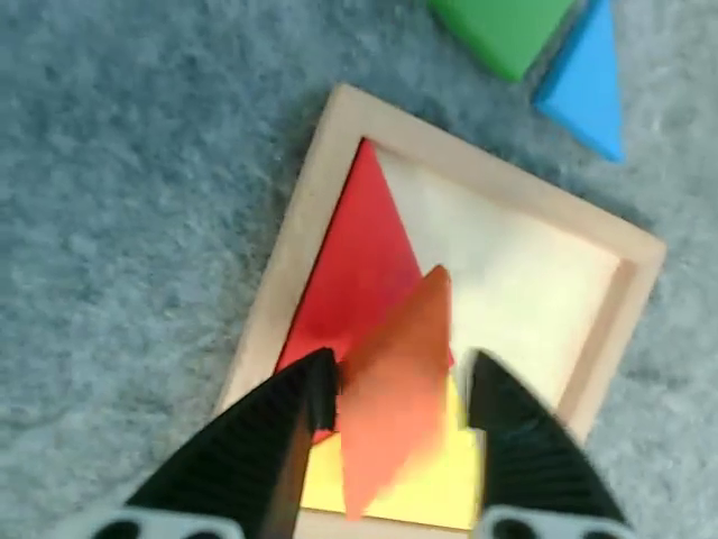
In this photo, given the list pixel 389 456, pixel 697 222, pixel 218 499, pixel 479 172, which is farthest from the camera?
pixel 697 222

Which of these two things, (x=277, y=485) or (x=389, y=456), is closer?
(x=277, y=485)

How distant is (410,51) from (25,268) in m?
0.110

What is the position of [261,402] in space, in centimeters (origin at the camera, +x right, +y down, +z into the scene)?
(-2.2, 2.7, 10.2)

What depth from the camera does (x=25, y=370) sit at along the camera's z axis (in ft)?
0.397

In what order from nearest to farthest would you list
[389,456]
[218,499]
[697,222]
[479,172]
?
[218,499] < [389,456] < [479,172] < [697,222]

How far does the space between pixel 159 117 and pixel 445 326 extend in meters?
0.082

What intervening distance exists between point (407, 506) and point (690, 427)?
13.3 cm

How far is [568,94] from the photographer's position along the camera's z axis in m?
0.148

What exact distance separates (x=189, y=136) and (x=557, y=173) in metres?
0.111

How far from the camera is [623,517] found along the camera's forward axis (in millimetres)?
77

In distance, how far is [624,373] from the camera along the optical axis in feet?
0.626

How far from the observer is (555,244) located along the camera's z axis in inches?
6.57

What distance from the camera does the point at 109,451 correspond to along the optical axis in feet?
0.431

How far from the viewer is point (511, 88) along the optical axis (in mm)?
151

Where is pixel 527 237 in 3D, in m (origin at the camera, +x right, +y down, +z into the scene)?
(0.050, -0.010, 0.162)

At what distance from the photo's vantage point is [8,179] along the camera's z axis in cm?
11.2

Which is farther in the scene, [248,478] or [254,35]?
[254,35]

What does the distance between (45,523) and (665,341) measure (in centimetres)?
21.1

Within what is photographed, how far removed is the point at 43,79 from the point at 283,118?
5.3cm

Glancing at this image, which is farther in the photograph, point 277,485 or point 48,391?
point 48,391

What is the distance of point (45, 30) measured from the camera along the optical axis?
0.355 ft

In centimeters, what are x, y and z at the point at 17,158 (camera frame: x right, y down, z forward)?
(-7.8, -2.4, 11.1)
